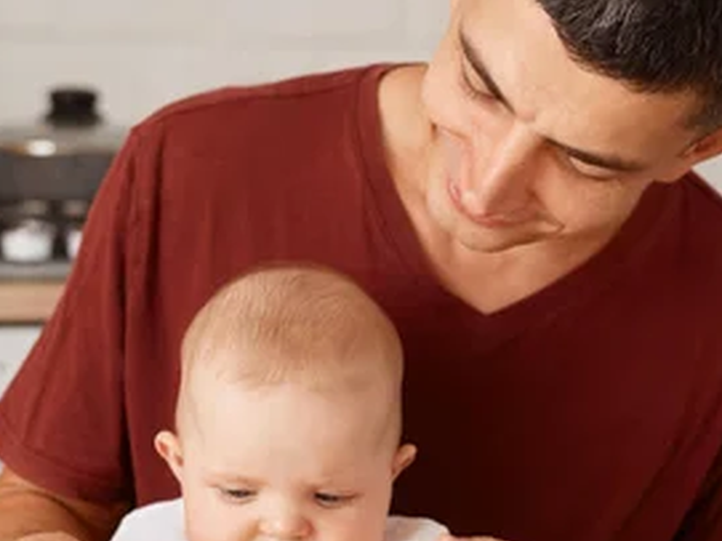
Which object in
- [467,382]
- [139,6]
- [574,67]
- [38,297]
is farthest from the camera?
[139,6]

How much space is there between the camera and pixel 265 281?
5.66ft

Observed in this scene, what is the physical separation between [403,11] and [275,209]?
158cm

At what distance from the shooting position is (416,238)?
5.99ft

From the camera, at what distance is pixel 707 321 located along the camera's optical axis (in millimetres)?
1859

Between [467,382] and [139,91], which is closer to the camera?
[467,382]

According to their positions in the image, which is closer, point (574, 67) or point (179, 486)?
point (574, 67)

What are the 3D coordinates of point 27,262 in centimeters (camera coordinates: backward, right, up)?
(-266, -38, 1)

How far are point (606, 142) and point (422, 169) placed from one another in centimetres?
30

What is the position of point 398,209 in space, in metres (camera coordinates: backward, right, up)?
(-1.84, 0.03, 0.05)

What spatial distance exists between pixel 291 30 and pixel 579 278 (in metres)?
1.58

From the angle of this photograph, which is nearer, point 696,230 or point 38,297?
point 696,230

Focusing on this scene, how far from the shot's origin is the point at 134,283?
6.12ft

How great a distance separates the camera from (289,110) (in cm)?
189

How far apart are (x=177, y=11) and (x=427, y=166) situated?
1.53 metres

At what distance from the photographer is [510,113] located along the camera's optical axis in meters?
1.57

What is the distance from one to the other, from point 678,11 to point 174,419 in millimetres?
586

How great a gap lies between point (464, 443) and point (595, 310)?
15cm

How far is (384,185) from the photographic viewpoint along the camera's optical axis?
184 cm

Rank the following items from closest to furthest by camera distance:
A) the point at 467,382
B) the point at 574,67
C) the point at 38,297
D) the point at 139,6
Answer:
the point at 574,67, the point at 467,382, the point at 38,297, the point at 139,6

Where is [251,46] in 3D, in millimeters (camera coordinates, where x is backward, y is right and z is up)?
(-3342, -157, 321)

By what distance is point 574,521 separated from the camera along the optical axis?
6.16 feet

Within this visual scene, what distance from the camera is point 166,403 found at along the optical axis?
187 centimetres
